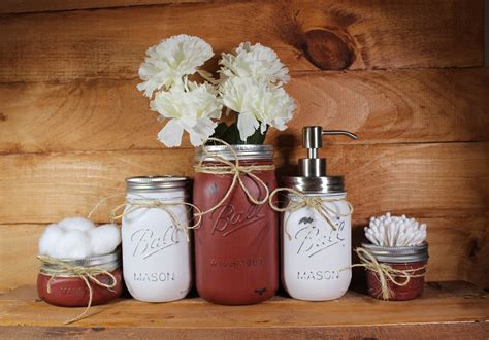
<question>What's the camera's distance to point [478, 157] (mm)? Answer in JSON.</question>
<answer>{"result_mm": 892}</answer>
<question>What is the distance between the camera and the carnation bouquet (mm)? Answer in JSON.</question>
<answer>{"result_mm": 827}</answer>
<question>What's the depth to the red painted mason jar located at [235, 230] (mm)? Answer in JSON.</question>
<answer>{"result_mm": 797}</answer>
